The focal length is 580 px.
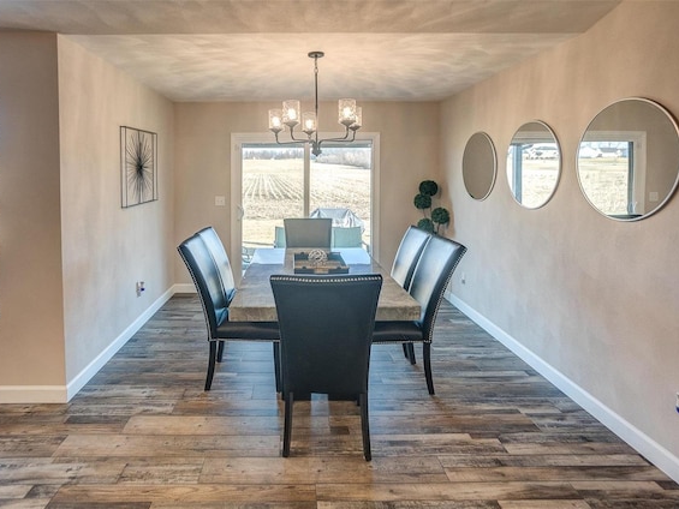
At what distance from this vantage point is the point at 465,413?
3.35 meters

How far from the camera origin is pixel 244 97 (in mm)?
6135

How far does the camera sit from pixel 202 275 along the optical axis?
3.52 m

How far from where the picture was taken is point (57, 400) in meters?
3.52

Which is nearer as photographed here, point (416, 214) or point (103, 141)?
point (103, 141)

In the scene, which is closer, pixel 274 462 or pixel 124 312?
pixel 274 462

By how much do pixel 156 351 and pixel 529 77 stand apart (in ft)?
11.5

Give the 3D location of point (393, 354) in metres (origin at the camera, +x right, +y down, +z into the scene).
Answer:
(0.42, 0.78, 4.48)

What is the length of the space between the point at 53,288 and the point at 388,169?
4086 millimetres

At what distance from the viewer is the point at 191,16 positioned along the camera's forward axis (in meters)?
2.95

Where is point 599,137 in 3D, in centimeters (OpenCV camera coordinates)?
(144, -65, 319)

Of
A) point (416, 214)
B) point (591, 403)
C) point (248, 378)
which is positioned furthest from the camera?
point (416, 214)

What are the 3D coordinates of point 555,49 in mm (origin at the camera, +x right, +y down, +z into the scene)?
(1414, -1339, 3756)

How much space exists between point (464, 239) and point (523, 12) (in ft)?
10.4

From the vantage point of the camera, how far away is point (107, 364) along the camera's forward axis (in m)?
4.21

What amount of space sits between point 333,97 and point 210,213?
6.33ft

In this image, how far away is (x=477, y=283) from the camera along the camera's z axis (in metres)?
5.50

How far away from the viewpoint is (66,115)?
3515mm

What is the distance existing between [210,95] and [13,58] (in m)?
2.75

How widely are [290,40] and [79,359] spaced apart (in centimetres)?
246

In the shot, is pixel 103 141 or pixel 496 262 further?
pixel 496 262

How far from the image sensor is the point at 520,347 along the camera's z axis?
4396 millimetres

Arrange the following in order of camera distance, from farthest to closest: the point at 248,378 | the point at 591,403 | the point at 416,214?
1. the point at 416,214
2. the point at 248,378
3. the point at 591,403
